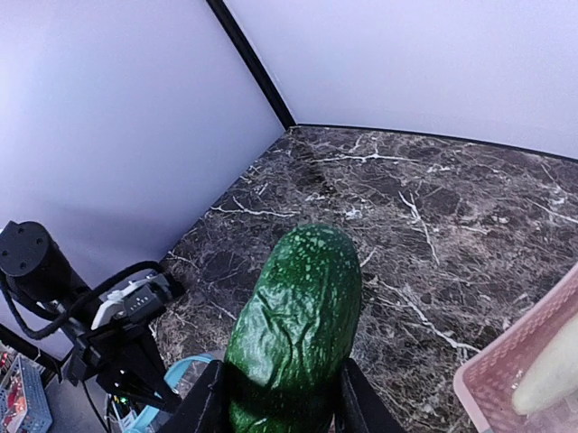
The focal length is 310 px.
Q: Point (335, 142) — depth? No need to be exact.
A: Maybe 74cm.
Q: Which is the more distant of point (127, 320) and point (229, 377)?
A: It would be point (127, 320).
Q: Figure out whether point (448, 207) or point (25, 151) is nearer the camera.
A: It looks like point (448, 207) is nearer.
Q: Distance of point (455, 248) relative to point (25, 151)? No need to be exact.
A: Around 85cm.
